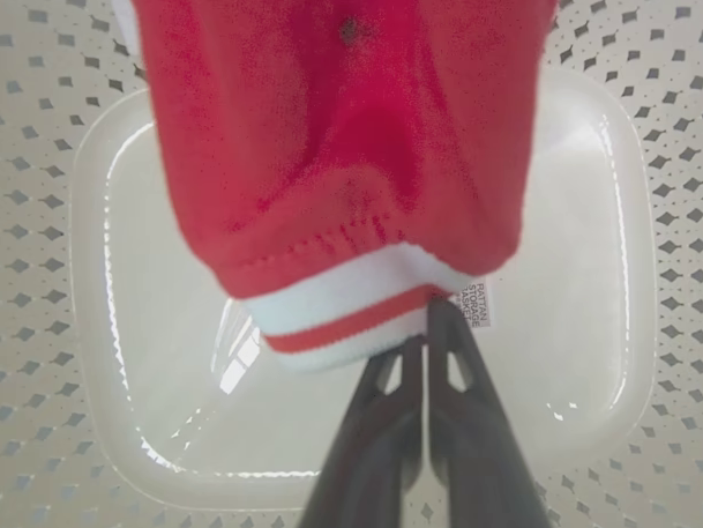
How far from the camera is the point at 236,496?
0.257 m

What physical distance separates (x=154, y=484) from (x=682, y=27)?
0.277m

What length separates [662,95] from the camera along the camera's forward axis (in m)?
0.220

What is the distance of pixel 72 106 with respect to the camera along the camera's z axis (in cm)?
23.3

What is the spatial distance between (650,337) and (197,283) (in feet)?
0.684

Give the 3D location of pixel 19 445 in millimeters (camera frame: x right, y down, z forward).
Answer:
(-111, 61, 205)

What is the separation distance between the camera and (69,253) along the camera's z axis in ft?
0.806

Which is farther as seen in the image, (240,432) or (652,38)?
(240,432)

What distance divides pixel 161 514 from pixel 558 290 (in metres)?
0.195

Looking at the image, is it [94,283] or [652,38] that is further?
[94,283]

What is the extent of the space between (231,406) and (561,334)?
0.158 meters

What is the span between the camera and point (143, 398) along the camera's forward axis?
0.883 feet

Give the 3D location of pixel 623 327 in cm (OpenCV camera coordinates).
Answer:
(12.8, 3.0, 25.2)

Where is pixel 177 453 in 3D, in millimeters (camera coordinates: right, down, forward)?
(-78, 86, 268)

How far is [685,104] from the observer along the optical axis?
213 millimetres

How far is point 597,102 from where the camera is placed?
24.7cm

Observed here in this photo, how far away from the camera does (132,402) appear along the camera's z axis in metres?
0.266

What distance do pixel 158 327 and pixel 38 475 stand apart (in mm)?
80

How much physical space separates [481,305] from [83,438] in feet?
0.566

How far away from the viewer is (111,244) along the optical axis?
0.266 meters
